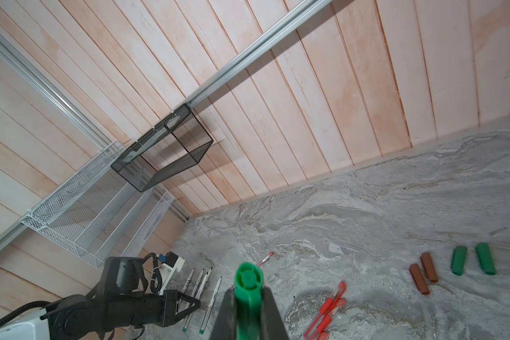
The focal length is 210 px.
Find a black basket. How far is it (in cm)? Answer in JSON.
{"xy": [125, 163], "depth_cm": 68.0}
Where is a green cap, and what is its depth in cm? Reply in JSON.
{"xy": [249, 280], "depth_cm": 8.4}
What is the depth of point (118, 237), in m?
0.720
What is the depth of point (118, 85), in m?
0.663
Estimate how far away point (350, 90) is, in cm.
48.6
